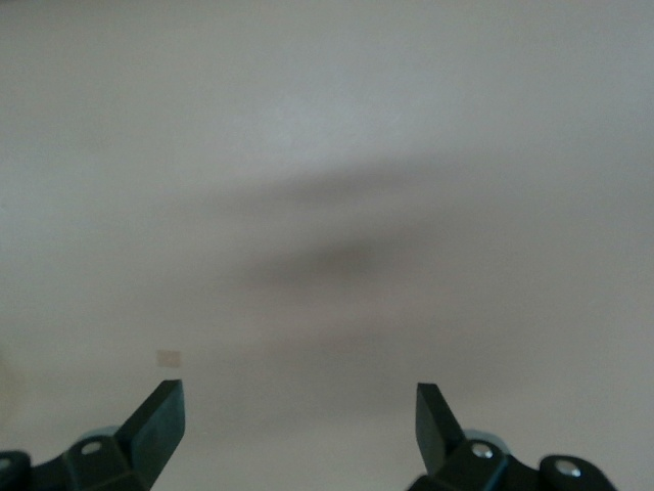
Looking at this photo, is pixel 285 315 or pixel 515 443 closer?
pixel 285 315

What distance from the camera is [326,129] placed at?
17.03 inches

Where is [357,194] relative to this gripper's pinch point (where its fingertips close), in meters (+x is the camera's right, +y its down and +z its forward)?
(0.042, -0.119, 0.285)

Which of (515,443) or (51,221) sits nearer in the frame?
(51,221)

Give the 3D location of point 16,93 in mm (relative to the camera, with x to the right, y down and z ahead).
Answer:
(-338, -166, 424)

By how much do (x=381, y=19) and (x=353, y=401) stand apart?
447 millimetres

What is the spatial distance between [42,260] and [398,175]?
431 mm

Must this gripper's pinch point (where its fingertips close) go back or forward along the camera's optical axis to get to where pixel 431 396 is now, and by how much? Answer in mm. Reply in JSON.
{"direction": "back", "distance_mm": 30}

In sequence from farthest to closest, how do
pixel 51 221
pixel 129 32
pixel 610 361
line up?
pixel 610 361, pixel 51 221, pixel 129 32

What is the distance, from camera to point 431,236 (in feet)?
1.509

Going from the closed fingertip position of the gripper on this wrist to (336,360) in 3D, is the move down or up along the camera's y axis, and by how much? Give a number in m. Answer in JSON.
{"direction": "down", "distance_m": 0.082}

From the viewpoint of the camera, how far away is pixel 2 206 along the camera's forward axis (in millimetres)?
452

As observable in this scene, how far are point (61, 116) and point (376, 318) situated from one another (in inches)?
16.67

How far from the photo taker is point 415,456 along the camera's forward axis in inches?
20.76

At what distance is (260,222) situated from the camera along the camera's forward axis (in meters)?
0.456

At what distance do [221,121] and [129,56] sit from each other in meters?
0.115

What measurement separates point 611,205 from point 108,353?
0.631 metres

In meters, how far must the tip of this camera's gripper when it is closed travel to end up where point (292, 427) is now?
0.397

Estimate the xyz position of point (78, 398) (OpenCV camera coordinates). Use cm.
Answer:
(-32.6, 19.6, 50.8)

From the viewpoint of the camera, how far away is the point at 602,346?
49.1cm

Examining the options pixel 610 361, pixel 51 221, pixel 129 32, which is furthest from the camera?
pixel 610 361

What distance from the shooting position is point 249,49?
414mm

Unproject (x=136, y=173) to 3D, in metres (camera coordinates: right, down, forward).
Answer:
(-0.218, -0.083, 0.444)

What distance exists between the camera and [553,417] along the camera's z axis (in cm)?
51.3

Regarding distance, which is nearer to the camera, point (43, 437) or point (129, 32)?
point (129, 32)

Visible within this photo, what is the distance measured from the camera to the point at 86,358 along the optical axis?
0.495 m

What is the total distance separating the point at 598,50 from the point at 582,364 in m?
0.368
